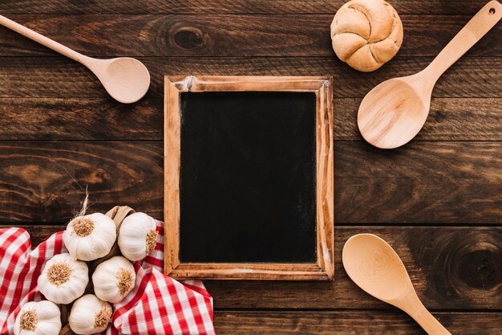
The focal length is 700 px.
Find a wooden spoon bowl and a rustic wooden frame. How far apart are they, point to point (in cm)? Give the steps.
Wooden spoon bowl: pixel (393, 112), depth ≈ 77.4 cm
Rustic wooden frame: pixel (321, 174), depth ≈ 76.3 cm
Offset across the image ≈ 10.6 cm
Depth offset = 77.4 - 76.3 = 1.1 cm
Distance = √(offset across the image² + depth offset²) = √(10.6² + 1.1²) = 10.7 cm
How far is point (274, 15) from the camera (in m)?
0.783
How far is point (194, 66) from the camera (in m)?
0.780
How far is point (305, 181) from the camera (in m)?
0.764
